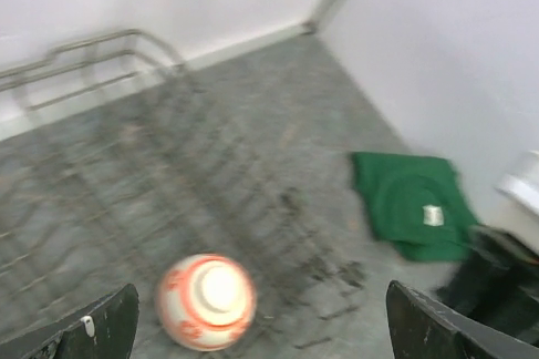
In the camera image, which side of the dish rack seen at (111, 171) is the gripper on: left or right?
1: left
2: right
2
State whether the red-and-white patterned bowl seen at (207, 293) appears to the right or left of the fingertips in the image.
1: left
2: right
1
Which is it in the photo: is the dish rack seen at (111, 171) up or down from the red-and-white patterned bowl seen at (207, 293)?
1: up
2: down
1
